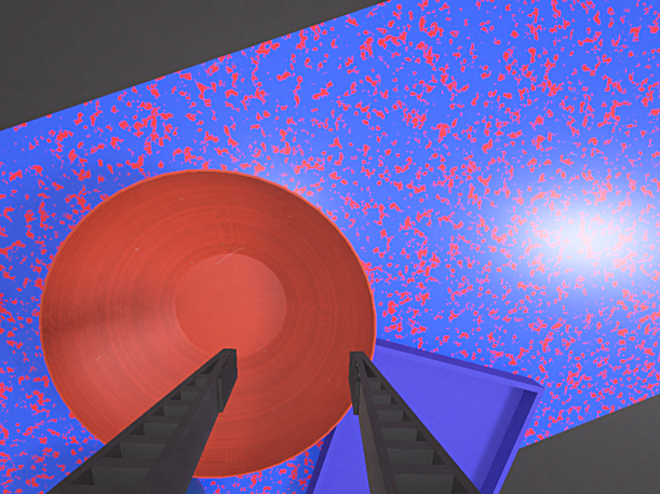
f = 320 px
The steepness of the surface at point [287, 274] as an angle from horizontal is 33 degrees.
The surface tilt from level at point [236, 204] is 44 degrees.
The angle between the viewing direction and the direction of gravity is 12 degrees.
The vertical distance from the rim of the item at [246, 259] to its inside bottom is 4.7 centimeters.
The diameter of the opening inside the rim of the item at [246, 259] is 16.5 centimeters.
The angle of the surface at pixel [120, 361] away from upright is 46 degrees.
